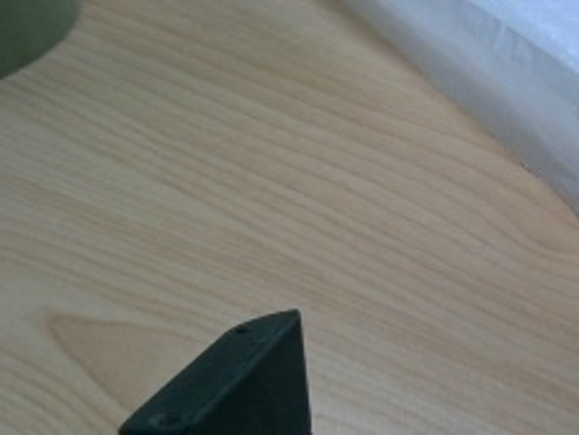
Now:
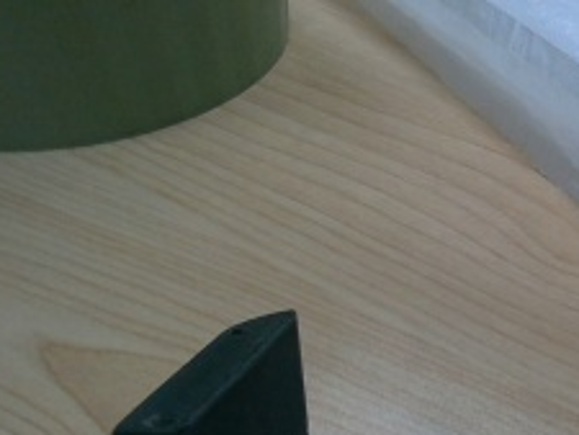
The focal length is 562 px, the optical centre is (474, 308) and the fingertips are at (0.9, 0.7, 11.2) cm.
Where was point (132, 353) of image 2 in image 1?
[136, 326]
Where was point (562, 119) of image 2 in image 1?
[543, 115]
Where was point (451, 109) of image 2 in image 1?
[440, 107]
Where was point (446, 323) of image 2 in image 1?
[432, 301]
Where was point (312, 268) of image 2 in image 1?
[307, 251]
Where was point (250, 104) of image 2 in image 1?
[249, 100]
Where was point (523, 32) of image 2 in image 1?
[509, 33]
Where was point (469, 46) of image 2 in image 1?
[457, 49]
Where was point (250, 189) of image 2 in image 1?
[248, 178]
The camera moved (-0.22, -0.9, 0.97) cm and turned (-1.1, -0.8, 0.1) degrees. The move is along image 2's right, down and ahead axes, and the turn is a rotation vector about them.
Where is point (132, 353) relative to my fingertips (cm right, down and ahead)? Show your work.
In image 1: (136, 326)
Lens distortion: small
Without the rotation = (136, 326) rotated by (1.1, 0.8, -0.1) degrees = (147, 316)
Shift in y = 316 - 353 = -37 px
Pixels from centre = 316 - 308 = 8 px
Depth = (focal length * move down - pixels from centre * move ahead) / shift = (562 * (-0.9) - 8 * 0.97) / (-37) = (-505.8 - 7.76) / (-37) = -513.56 / (-37) = 13.9 cm
Right of the camera = (x - centre x) * depth / focal length = (132 - 474) * 13.9 / 562 = -8.5 cm
Down from the camera = (y - centre y) * depth / focal length = (353 - 308) * 13.9 / 562 = 1.1 cm
From the fingertips = (right, down, depth) - fingertips = (-8.5, 1.1, 13.9) - (0.9, 0.7, 11.2) = (-9.4, 0.4, 2.7) cm
Would the fingertips close on that exact spot? no
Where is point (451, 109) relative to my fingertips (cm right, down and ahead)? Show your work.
In image 1: (440, 107)
Lens distortion: small
Without the rotation = (440, 107) rotated by (1.1, 0.8, -0.1) degrees = (447, 95)
Shift in y = 95 - 109 = -14 px
Pixels from centre = 95 - 308 = -213 px
Depth = (focal length * move down - pixels from centre * move ahead) / shift = (562 * (-0.9) - (-213) * 0.97) / (-14) = (-505.8 - (-206.61)) / (-14) = -299.19 / (-14) = 21.4 cm
Right of the camera = (x - centre x) * depth / focal length = (451 - 474) * 21.4 / 562 = -0.9 cm
Down from the camera = (y - centre y) * depth / focal length = (109 - 308) * 21.4 / 562 = -7.6 cm
From the fingertips = (right, down, depth) - fingertips = (-0.9, -7.6, 21.4) - (0.9, 0.7, 11.2) = (-1.8, -8.3, 10.2) cm
Would the fingertips close on that exact spot? no
